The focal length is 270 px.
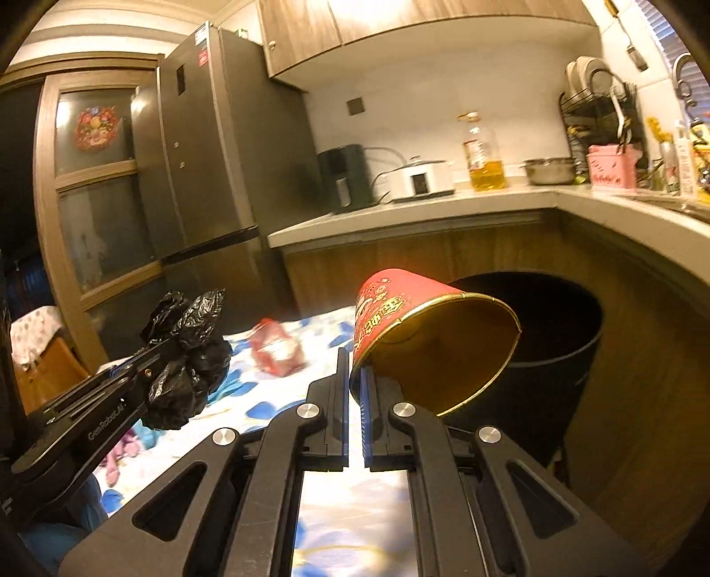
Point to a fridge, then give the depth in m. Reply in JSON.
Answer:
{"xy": [209, 169], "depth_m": 0.817}

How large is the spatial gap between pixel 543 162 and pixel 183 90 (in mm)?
1467

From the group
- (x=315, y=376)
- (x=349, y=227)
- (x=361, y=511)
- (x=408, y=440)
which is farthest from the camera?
(x=349, y=227)

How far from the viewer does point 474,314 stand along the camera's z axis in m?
0.139

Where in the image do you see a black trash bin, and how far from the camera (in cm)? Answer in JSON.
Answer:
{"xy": [550, 337], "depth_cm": 30.9}

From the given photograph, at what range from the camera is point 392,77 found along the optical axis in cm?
105.8

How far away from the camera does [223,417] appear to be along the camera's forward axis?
0.284 meters

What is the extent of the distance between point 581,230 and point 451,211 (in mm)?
374

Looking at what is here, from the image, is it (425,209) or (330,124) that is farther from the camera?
(330,124)

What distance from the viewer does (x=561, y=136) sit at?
0.873 metres

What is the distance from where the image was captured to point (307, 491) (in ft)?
0.609

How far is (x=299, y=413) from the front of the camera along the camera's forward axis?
0.256 feet

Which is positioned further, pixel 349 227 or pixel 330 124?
pixel 330 124

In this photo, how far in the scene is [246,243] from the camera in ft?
2.901

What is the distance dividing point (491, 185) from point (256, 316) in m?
1.053

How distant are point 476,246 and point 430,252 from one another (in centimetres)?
14.3

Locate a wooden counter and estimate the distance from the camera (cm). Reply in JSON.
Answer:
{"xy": [488, 209], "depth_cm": 68.2}

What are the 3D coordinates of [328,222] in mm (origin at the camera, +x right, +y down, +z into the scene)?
(-81, -221, 875)

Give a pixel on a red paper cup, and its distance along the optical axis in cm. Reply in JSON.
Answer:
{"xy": [426, 337], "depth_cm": 16.1}

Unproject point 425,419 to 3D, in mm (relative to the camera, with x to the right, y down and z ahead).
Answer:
(22, 39, 75)

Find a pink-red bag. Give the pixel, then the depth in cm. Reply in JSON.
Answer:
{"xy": [275, 351], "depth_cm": 37.9}

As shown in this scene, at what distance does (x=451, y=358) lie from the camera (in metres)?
0.147
